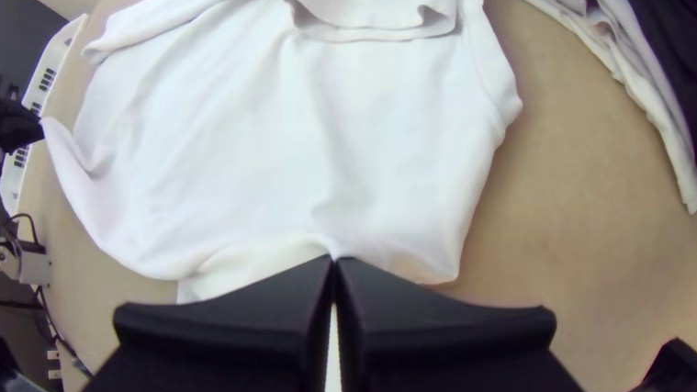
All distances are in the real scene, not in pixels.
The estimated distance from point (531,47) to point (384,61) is 12 cm.
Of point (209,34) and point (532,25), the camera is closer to point (532,25).
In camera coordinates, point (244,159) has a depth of 23 cm.
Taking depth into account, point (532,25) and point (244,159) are 26 cm apart.
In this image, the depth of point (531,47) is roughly 19 cm.
